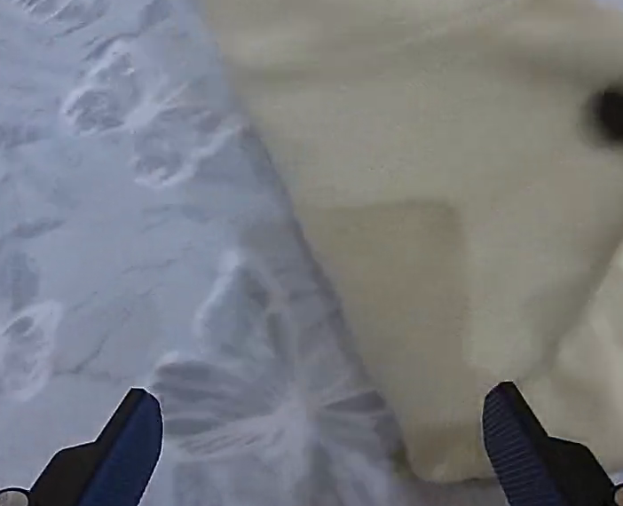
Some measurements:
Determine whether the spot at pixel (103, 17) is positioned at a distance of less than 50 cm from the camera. Yes.
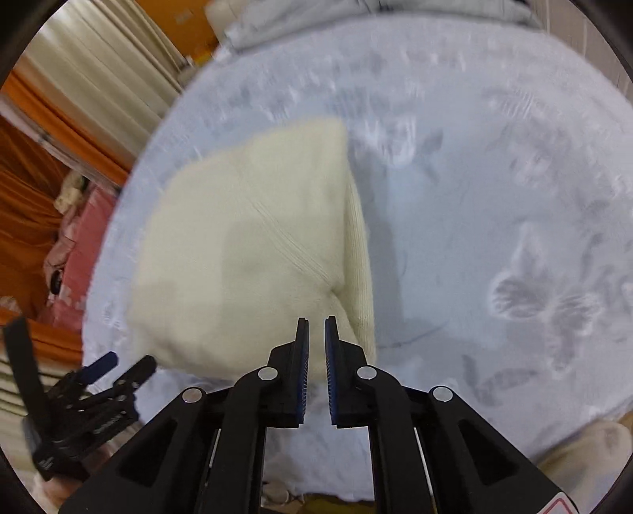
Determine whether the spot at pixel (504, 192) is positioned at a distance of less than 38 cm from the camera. Yes.
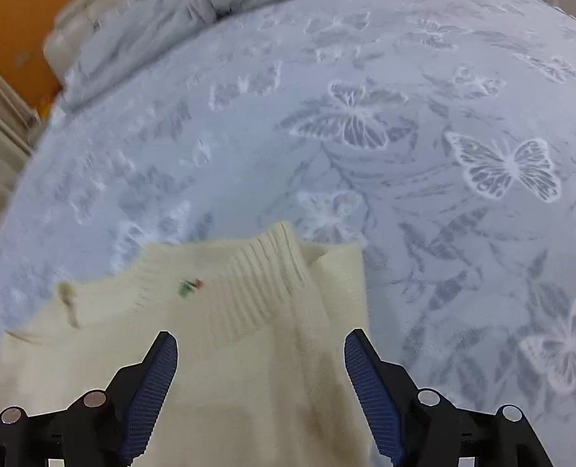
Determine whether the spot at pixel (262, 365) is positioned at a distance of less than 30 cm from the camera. Yes.
